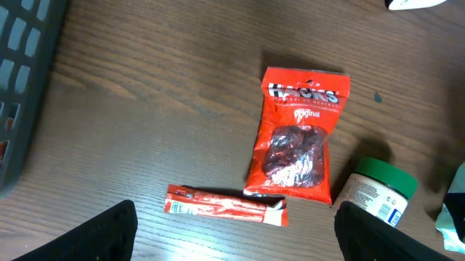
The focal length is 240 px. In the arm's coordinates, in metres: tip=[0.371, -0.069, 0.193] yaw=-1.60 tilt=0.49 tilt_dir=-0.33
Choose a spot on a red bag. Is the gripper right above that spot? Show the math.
Red bag: pixel (306, 93)
Going straight down, the gripper lands at: (208, 158)
Error right in the image ≈ 0.112 m
Error up in the image ≈ 0.080 m
Image right, in the arm's axes = (cos(yaw), sin(yaw)) = (cos(-1.60), sin(-1.60)) = (-0.029, -1.000)
Image up, in the arm's axes = (-sin(yaw), cos(yaw)) = (1.000, -0.029)
Move = error right × image right + error up × image up = 0.112 × (-0.029, -1.000) + 0.080 × (1.000, -0.029) = (0.077, -0.114) m
Target = tip + move = (0.371, -0.069) + (0.077, -0.114) = (0.448, -0.183) m
Distance to move = √(0.077² + (-0.114)²) = 0.138 m
Lined up (within 0.02 m)? 0.138 ≥ 0.02, so no
